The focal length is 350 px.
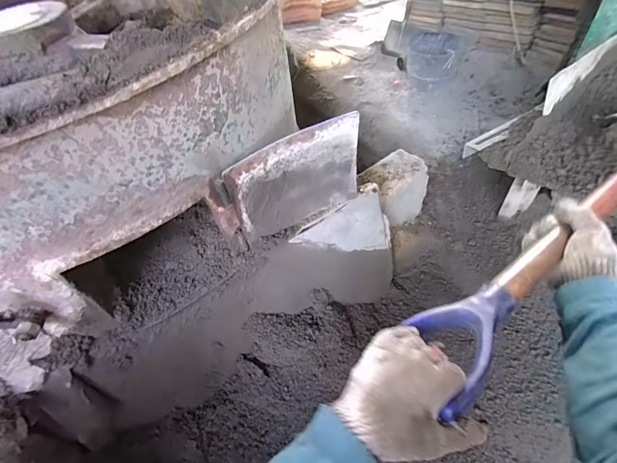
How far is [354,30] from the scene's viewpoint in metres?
2.50

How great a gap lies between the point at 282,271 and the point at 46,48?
0.88 m

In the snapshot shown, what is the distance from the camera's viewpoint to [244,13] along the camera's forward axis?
0.71m

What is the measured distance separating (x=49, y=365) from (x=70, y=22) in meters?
0.92

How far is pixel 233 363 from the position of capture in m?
1.16

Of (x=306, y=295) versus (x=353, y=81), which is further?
(x=353, y=81)

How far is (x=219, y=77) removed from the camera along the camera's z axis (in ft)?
2.33

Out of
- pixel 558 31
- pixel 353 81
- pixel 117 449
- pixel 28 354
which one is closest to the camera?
pixel 28 354

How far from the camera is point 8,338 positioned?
2.458 ft

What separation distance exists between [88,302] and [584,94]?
51.15 inches

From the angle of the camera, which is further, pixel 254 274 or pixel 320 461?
pixel 254 274

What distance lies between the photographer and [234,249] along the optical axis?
3.261 feet

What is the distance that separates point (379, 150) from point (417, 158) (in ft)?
1.52

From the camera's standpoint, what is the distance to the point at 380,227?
127.2cm

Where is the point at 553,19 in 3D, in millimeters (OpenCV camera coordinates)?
(1201, -1042, 1698)

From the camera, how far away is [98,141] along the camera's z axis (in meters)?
0.59

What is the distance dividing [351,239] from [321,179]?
0.30m

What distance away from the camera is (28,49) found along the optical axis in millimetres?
891

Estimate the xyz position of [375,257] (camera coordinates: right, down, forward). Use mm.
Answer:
(258, 98, 1331)

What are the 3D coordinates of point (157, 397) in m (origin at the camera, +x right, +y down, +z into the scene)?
(-0.460, 0.503, 1.049)

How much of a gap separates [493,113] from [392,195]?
38.45 inches

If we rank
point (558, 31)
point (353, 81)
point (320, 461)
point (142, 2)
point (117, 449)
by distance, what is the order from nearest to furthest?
point (320, 461) < point (117, 449) < point (142, 2) < point (558, 31) < point (353, 81)
